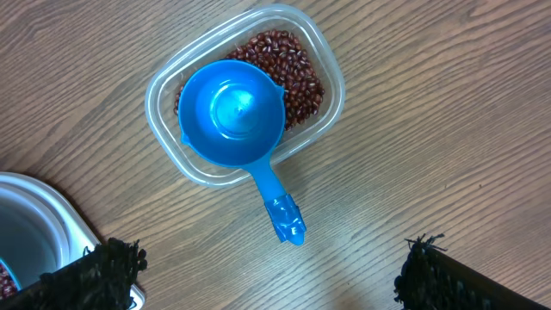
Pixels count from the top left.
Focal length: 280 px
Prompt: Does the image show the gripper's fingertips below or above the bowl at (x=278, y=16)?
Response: below

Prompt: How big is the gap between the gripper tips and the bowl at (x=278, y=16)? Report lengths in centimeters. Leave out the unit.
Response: 19.0

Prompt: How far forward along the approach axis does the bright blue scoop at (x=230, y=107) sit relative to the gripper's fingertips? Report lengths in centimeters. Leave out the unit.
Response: 19.0

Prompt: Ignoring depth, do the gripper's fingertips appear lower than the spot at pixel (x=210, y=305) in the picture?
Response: no

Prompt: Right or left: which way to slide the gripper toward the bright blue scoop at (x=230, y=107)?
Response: left

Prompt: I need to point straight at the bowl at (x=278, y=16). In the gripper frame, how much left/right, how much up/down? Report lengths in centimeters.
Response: right 0.3 / up 7.8

